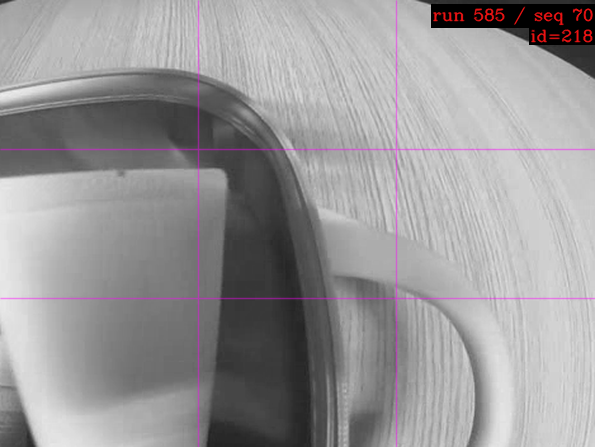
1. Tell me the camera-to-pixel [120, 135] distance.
Roughly 7.4 inches.
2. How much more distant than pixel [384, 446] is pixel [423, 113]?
Roughly 4.8 inches.
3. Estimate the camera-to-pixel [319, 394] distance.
Roughly 4.6 inches.
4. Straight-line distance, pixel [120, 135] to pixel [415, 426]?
Roughly 8.6 inches.
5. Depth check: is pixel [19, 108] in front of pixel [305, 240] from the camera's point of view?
No.
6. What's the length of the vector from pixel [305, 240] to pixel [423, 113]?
Roughly 8.6 inches.
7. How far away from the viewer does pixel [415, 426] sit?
Roughly 7.4 inches.
